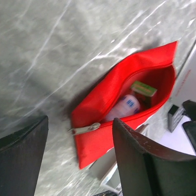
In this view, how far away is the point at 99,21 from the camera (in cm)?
14.0

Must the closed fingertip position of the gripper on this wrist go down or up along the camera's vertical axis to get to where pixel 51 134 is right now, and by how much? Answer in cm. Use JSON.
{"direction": "down", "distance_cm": 2.0}

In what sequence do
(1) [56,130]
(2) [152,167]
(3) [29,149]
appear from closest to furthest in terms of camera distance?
(2) [152,167] < (3) [29,149] < (1) [56,130]

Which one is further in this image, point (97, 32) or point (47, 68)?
point (97, 32)

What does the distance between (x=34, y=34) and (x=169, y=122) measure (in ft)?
2.33

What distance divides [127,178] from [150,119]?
38.3 cm

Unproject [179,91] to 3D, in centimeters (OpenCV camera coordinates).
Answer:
(21.2, -1.8, 43.3)

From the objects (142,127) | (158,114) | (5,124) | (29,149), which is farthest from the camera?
(158,114)

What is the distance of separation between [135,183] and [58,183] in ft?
0.64

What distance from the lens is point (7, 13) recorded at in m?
0.09

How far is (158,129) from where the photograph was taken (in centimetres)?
62.9

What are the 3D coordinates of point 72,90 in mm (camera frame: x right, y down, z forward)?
(-25, -7, 157)

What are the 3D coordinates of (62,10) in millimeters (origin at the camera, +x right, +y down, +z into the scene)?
(-25, -61, 110)

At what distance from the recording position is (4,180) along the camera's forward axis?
0.07 metres

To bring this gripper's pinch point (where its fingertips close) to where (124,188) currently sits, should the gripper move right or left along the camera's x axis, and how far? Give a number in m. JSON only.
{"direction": "right", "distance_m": 0.034}

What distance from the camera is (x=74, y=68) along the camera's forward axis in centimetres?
14.5

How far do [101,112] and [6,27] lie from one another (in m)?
0.11

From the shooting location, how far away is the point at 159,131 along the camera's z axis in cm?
66.7

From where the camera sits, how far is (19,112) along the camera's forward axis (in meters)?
0.12

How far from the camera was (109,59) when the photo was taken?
179 millimetres

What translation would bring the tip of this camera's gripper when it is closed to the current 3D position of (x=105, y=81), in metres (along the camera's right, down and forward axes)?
(0.025, -0.037, 0.027)

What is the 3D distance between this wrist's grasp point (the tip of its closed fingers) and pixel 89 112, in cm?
1.3

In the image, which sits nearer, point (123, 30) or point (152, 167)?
point (152, 167)

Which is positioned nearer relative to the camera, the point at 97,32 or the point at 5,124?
the point at 5,124

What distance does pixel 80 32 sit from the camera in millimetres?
131

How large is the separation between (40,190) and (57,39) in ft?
0.64

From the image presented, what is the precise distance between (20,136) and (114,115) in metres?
0.14
